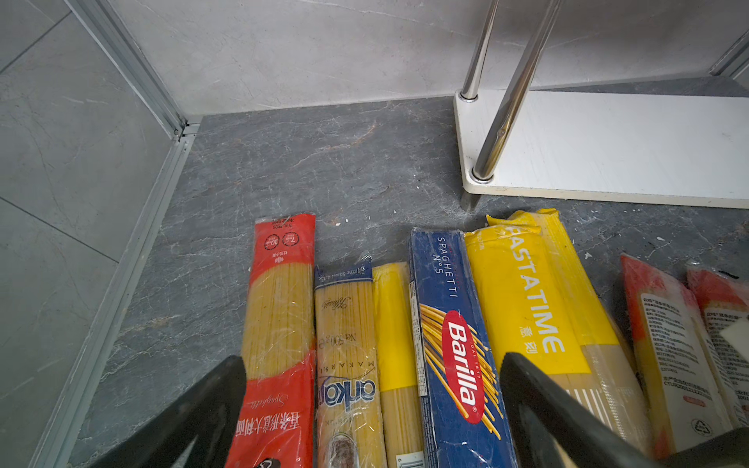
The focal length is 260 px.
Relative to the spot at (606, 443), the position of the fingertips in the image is higher.
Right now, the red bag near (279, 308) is 9 inches from the gripper tips.
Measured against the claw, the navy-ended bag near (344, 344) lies left.
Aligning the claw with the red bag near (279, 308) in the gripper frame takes 4 inches left and 5 inches down.
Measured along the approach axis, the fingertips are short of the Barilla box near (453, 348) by 4 inches.
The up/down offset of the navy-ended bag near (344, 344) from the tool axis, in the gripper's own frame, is 5 inches down.
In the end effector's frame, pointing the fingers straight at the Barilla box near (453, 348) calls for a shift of 3 inches right and 4 inches down.
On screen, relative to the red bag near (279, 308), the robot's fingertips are lower.
